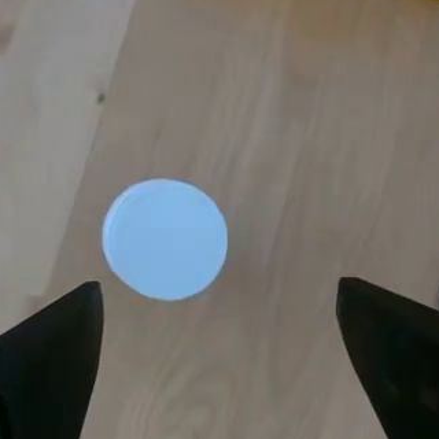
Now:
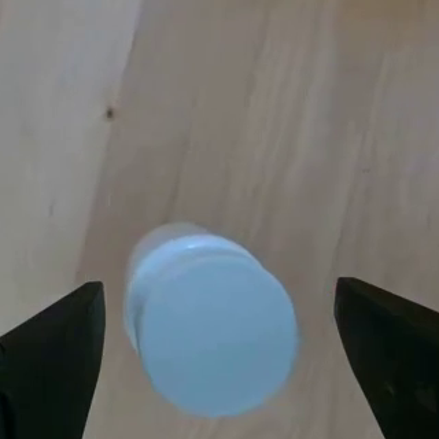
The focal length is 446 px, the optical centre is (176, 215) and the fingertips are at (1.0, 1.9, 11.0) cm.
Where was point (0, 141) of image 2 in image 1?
[11, 116]
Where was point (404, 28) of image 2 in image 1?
[338, 47]
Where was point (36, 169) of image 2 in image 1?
[38, 139]
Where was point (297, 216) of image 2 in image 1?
[249, 191]
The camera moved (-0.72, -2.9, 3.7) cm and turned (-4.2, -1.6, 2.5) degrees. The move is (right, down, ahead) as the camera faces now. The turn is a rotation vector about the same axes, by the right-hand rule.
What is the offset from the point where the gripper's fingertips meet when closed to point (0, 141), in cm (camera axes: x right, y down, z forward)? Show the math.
Match in image 1: (11, 116)
Lens distortion: small
With the camera's turn undone = (11, 116) rotated by (4.2, 1.6, -2.5) degrees = (17, 89)
Disparity in y = 89 - 141 = -52 px
Pixels from centre = 89 - 215 = -126 px
Depth = (focal length * move down - pixels from centre * move ahead) / disparity = (446 * (-2.9) - (-126) * 3.7) / (-52) = (-1293.4 - (-466.2)) / (-52) = -827.2 / (-52) = 15.9 cm
Right of the camera = (x - centre x) * depth / focal length = (0 - 176) * 15.9 / 446 = -6.3 cm
Down from the camera = (y - centre y) * depth / focal length = (141 - 215) * 15.9 / 446 = -2.6 cm
From the fingertips = (right, down, depth) - fingertips = (-6.3, -2.6, 15.9) - (1.0, 1.9, 11.0) = (-7.3, -4.5, 4.9) cm
Between the fingers? no
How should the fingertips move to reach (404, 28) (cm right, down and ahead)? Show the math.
Match in image 1: (338, 47)
Lens distortion: small
With the camera's turn undone = (338, 47) rotated by (4.2, 1.6, -2.5) degrees = (349, -1)
Disparity in x = 349 - 404 = -55 px
Pixels from centre = 349 - 176 = 173 px
Depth = (focal length * move right - pixels from centre * move ahead) / disparity = (446 * (-0.72) - 173 * 3.7) / (-55) = (-321.12 - 640.1) / (-55) = -961.22 / (-55) = 17.5 cm
Right of the camera ≈ 9.0 cm
Down from the camera ≈ -7.5 cm
From the fingertips = (right, down, depth) - fingertips = (9.0, -7.5, 17.5) - (1.0, 1.9, 11.0) = (8.0, -9.4, 6.5) cm
Between the fingers? no
